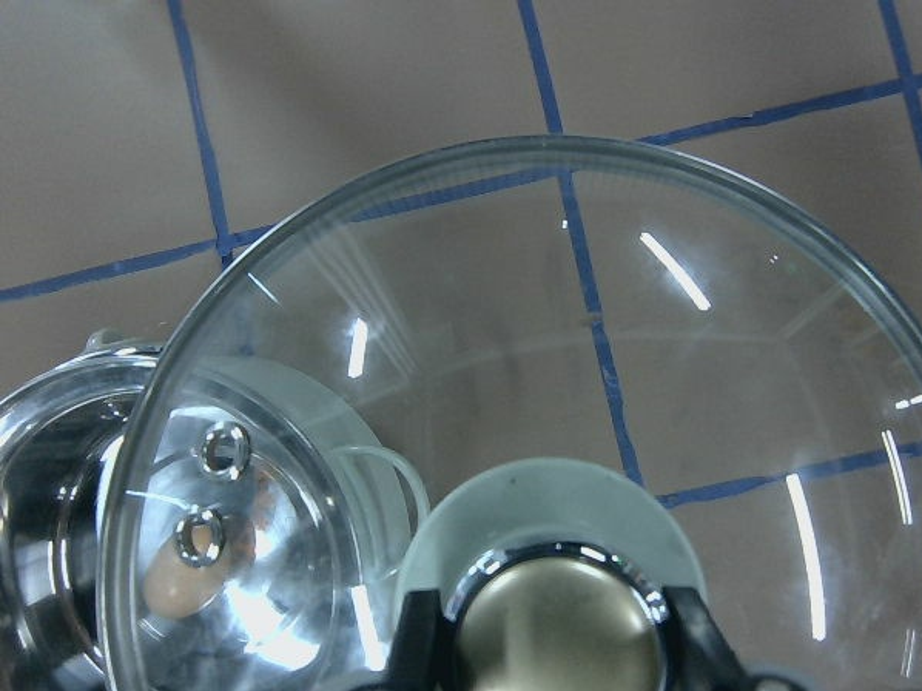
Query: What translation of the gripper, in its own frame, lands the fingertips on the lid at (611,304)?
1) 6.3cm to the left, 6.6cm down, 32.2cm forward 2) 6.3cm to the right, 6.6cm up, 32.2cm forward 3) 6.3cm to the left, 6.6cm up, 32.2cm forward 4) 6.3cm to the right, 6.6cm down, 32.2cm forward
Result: 2
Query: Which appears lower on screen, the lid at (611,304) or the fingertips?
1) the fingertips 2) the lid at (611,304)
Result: 1
